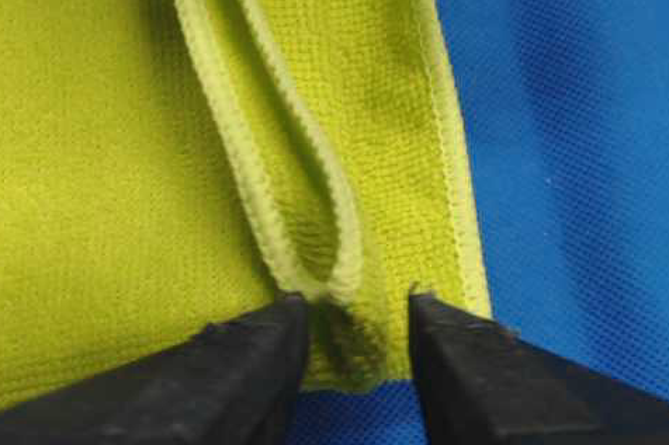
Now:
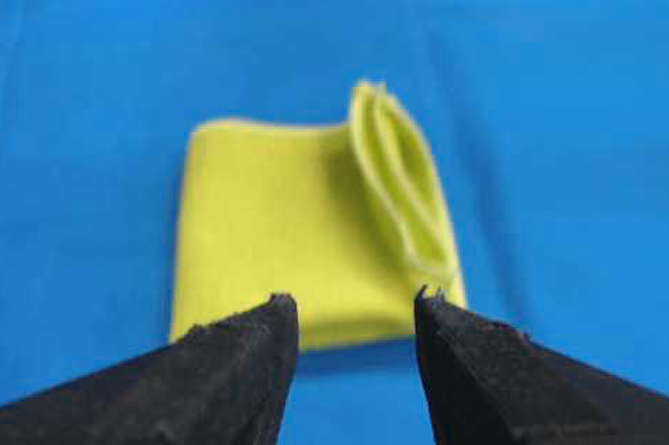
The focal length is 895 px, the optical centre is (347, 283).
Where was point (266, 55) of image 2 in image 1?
out of view
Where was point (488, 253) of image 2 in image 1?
[582, 148]
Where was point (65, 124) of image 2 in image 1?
out of view
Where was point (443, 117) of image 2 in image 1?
out of view
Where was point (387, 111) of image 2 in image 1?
out of view
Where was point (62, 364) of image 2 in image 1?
out of view
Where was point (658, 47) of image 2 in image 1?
out of view
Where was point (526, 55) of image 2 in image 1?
out of view
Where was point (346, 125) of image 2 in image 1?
out of view
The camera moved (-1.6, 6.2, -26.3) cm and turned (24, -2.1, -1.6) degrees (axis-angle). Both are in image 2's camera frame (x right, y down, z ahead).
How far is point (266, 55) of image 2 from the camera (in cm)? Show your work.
Match in image 1: out of view, so can't triangulate
Depth by eye ≈ 54.3 cm
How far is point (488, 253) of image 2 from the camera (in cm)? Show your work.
Match in image 1: (582, 148)
Lens distortion: small
Without the rotation = (582, 148) rotated by (-24, 2.1, 1.6) degrees = (623, 538)
Shift in y = 538 - 253 = 285 px
Pixels from centre = 538 - 283 = 255 px
Depth = (focal length × move down - pixels from centre × move ahead) / shift = (895 × 6.2 - 255 × (-26.3)) / 285 = (5549 - (-6706.5)) / 285 = 12255.5 / 285 = 43.0 cm
